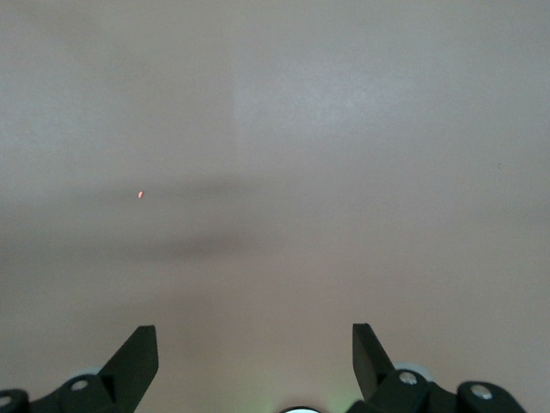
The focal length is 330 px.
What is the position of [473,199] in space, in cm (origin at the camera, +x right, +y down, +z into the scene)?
(36.3, -1.6, 61.2)

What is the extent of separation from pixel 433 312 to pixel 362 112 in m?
0.419

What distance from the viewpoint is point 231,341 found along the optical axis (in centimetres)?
67.3

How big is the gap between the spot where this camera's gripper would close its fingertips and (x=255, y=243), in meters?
0.466

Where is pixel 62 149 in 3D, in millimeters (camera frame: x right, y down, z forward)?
(-383, -104, 588)

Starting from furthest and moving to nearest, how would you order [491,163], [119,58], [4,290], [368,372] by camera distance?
[4,290] → [491,163] → [119,58] → [368,372]

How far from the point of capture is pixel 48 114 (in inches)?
22.63

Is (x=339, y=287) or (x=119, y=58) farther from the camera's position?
(x=339, y=287)

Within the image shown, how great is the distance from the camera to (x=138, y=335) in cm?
14.1

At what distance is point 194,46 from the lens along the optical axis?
553 mm

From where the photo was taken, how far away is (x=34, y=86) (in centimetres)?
56.5

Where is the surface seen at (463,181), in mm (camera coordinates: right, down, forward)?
(341, -49, 605)

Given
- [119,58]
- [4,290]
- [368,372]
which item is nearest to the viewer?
[368,372]

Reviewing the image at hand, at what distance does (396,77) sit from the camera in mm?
565

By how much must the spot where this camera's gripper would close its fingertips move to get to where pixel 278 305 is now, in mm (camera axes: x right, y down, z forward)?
(14, 132, 492)

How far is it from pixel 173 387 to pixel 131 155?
0.485 m

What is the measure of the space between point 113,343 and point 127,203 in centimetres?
29.7

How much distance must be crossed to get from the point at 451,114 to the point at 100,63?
612 millimetres

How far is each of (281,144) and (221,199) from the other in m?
0.147

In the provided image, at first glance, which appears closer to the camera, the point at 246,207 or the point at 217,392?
the point at 246,207

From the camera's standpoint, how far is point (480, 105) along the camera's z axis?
576 mm

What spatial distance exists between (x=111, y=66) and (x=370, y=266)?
0.586 metres

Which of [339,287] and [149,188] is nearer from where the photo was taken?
[149,188]

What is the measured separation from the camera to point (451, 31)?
1.804 feet

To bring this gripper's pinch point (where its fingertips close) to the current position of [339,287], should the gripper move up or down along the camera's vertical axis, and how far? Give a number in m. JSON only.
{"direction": "down", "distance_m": 0.096}

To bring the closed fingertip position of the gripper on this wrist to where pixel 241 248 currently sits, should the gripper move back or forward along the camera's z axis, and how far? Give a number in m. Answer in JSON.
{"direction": "forward", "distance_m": 0.467}

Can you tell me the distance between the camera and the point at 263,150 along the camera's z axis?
0.591 metres
